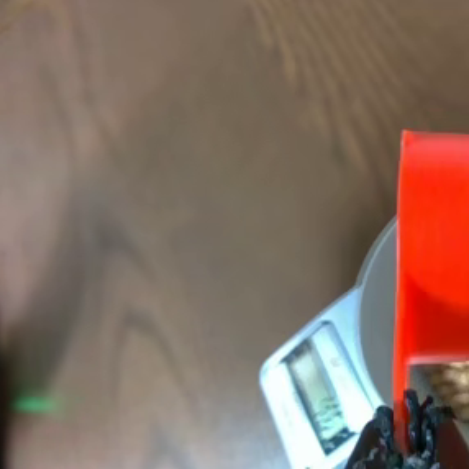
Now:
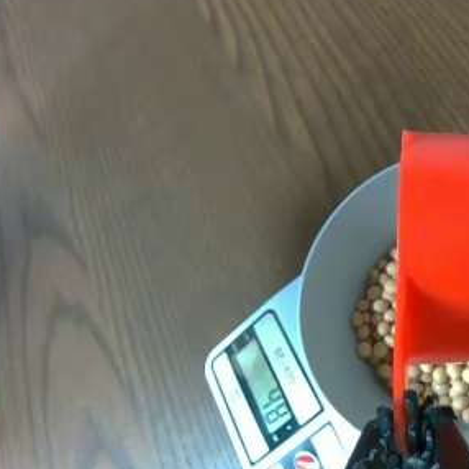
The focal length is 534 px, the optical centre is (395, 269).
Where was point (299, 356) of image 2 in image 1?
[355, 366]
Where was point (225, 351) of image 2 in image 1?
[284, 361]
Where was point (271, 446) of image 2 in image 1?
[326, 453]
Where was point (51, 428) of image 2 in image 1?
[119, 431]
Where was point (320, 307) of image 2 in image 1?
[377, 319]
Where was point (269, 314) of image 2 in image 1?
[327, 325]
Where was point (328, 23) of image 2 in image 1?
[384, 49]
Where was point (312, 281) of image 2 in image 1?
[369, 293]
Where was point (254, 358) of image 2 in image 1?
[312, 367]
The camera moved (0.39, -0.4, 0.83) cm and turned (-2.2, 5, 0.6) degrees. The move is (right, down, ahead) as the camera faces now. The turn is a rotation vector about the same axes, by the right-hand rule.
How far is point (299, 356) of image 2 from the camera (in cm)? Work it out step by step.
Same point in image 1: (355, 366)
Lens distortion: small
Without the rotation = (355, 366) rotated by (2.2, -5, -0.6) degrees = (309, 346)
Shift in x = 309 - 299 = 10 px
Pixels from centre = 309 - 395 = -86 px
Depth = (focal length * move right - pixels from centre * move ahead) / shift = (534 * 0.39 - (-86) * 0.83) / 10 = (208.26 - (-71.38)) / 10 = 279.64 / 10 = 28.0 cm
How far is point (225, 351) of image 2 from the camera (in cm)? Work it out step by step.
Same point in image 1: (284, 361)
Lens distortion: small
Without the rotation = (284, 361) rotated by (2.2, -5, -0.6) degrees = (236, 343)
Shift in x = 236 - 225 = 11 px
Pixels from centre = 236 - 395 = -159 px
Depth = (focal length * move right - pixels from centre * move ahead) / shift = (534 * 0.39 - (-159) * 0.83) / 11 = (208.26 - (-131.97)) / 11 = 340.23 / 11 = 30.9 cm
